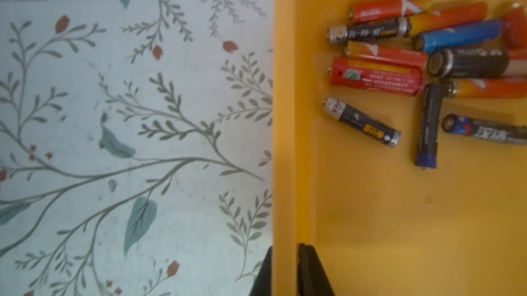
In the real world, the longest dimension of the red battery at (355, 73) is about 2 inches.
